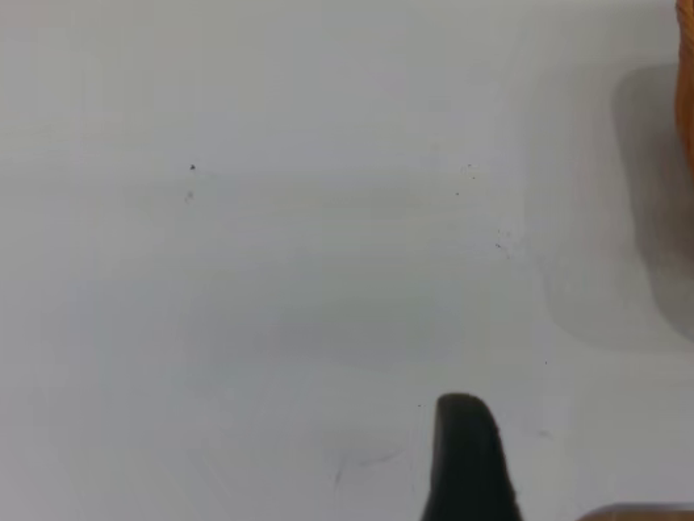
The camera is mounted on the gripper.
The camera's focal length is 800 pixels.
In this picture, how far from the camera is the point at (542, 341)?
Roughly 45.8cm.
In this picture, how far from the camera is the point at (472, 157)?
Roughly 51.7cm.
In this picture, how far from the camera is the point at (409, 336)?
Roughly 45.8cm.
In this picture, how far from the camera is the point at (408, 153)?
Roughly 51.7cm.
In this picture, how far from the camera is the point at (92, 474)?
Roughly 41.9cm.
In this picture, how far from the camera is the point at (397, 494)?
Roughly 41.7cm.
